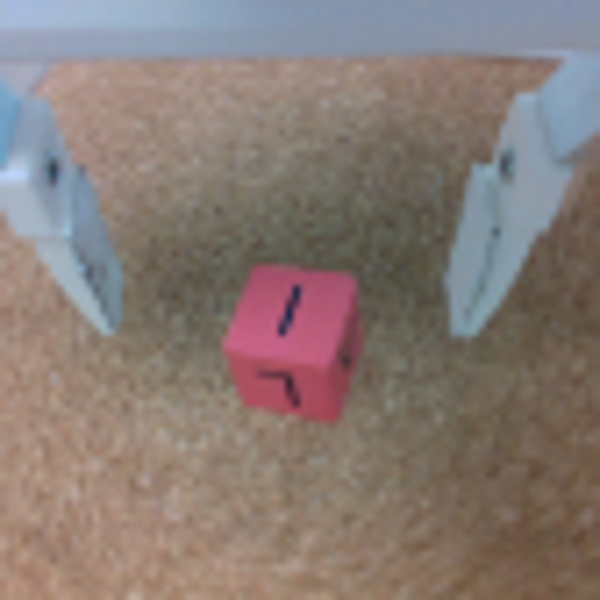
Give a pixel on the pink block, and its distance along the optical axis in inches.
(289,339), 8.9 in
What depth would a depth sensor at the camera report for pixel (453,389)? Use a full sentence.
From where the picture was taken, pixel (453,389) is about 9.8 in away.
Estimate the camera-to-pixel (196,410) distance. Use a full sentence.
The depth of pixel (196,410) is 10.1 in.
